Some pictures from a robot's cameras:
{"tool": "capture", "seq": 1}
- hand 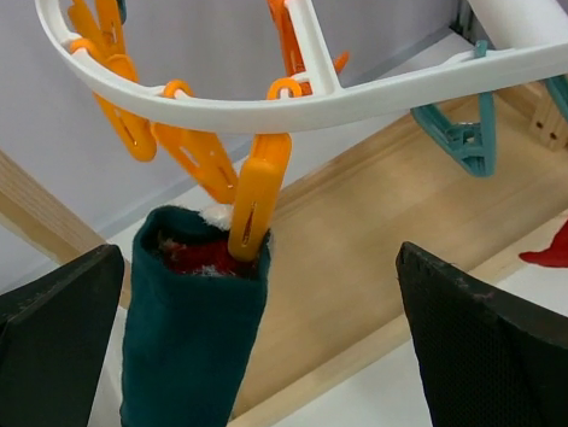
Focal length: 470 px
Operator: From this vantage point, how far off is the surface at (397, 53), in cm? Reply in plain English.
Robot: Somewhere near 78.5 cm.
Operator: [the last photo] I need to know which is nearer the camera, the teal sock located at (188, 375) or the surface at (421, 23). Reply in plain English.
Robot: That would be the teal sock located at (188, 375).
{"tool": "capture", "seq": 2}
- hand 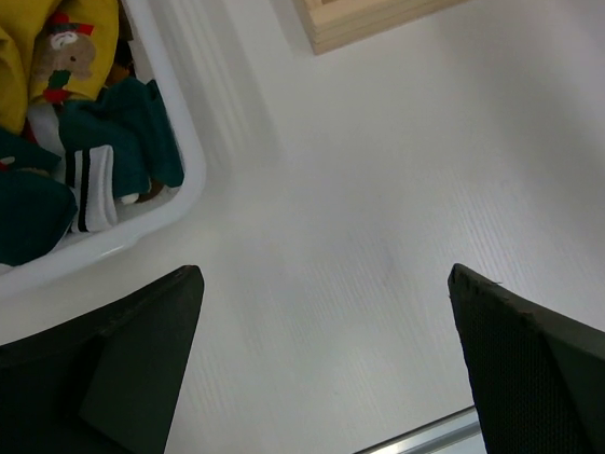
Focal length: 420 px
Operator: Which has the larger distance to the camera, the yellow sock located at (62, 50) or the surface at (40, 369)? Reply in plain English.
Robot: I'd go with the yellow sock located at (62, 50).
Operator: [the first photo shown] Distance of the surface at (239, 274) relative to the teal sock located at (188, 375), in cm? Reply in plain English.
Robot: That's roughly 5.1 cm.
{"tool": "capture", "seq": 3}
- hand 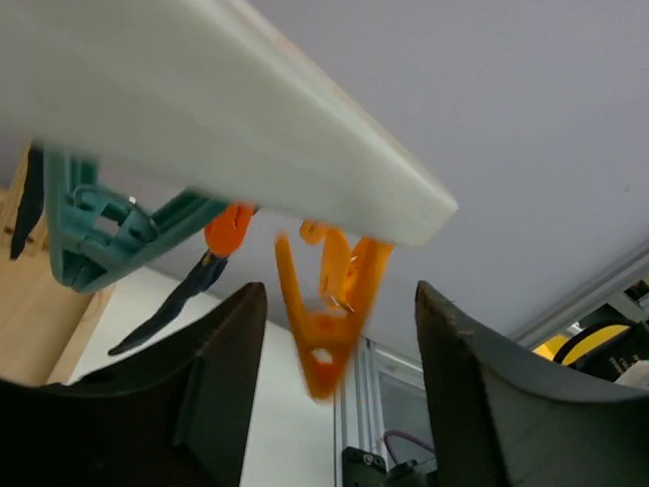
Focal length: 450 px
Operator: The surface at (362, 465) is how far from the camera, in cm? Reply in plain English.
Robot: Estimated at 60.7 cm.
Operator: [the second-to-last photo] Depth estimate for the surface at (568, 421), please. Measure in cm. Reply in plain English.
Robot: Approximately 7.3 cm.
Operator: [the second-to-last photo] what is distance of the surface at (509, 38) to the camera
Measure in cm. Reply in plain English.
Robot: Looks like 38.5 cm.
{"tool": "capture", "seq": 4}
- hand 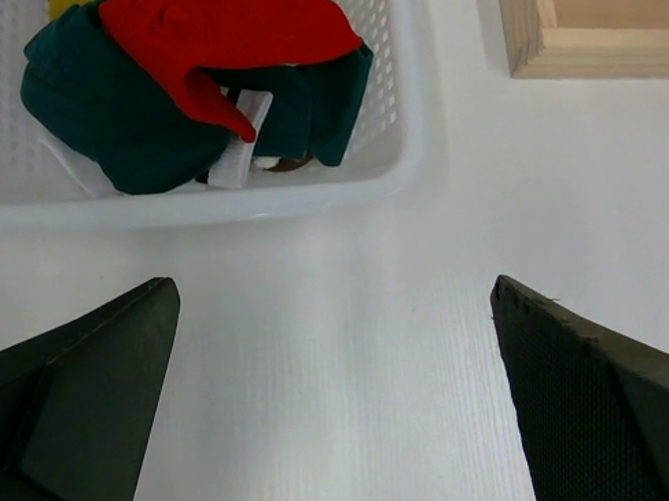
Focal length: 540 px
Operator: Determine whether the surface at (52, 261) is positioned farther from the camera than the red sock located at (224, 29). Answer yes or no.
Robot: yes
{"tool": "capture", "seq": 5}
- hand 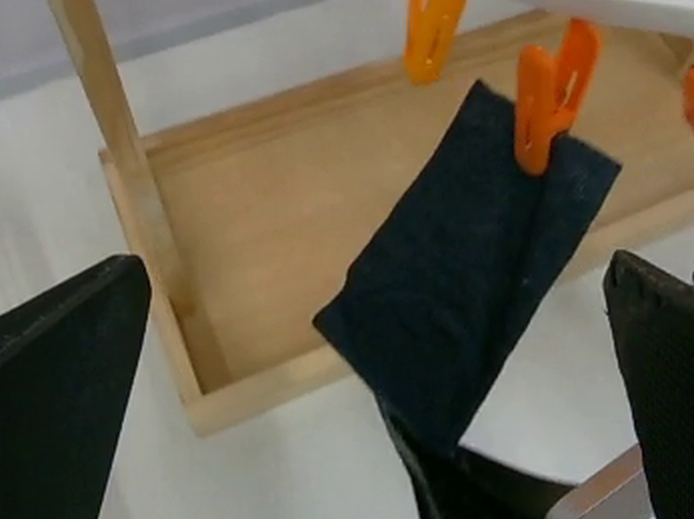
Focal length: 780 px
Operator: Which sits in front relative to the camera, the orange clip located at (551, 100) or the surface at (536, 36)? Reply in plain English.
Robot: That's the orange clip located at (551, 100).
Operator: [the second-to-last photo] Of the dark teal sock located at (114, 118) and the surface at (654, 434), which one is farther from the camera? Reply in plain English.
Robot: The dark teal sock located at (114, 118) is further away.
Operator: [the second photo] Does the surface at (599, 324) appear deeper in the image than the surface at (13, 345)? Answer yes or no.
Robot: yes
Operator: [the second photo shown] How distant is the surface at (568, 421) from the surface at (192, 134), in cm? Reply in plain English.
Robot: It comes to 26.4 cm.
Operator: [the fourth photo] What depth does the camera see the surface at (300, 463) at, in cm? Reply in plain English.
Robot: Looks like 36.0 cm.
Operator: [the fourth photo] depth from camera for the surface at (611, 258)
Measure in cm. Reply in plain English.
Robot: Approximately 41.3 cm.
